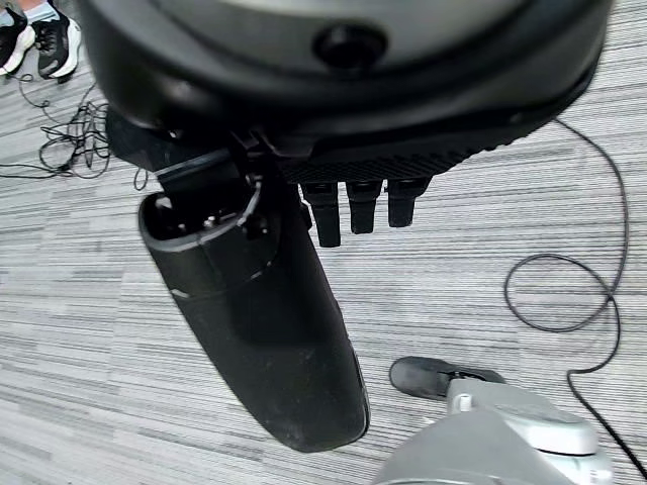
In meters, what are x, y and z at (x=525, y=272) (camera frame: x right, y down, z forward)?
(0.386, 0.039, 0.582)

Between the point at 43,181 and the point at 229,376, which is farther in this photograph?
the point at 43,181

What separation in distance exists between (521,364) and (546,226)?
0.862 feet

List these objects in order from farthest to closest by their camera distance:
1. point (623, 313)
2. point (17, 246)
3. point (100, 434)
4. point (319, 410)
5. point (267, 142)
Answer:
1. point (17, 246)
2. point (100, 434)
3. point (623, 313)
4. point (319, 410)
5. point (267, 142)

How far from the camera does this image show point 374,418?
612mm

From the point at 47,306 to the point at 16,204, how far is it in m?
0.490

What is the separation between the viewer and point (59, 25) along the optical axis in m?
1.123

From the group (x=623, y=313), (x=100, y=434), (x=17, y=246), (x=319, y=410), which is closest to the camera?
(x=319, y=410)

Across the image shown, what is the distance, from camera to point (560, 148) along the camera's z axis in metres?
0.598

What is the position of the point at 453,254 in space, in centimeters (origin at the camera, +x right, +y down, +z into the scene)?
(26.7, 0.4, 62.3)

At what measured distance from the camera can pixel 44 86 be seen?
1255 mm

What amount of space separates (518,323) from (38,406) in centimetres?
135.4

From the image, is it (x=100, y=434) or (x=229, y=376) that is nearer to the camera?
(x=229, y=376)

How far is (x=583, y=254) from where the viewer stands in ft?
1.835

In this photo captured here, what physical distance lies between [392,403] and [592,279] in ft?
1.419

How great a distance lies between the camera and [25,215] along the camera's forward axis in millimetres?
1148

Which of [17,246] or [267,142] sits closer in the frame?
[267,142]

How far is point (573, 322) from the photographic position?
548mm

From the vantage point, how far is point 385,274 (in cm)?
65.3

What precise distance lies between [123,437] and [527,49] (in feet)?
3.543

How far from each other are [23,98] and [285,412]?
1915 mm

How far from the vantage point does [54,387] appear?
3.065 feet

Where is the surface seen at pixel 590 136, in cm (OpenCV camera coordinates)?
(51.6, -22.1, 58.5)
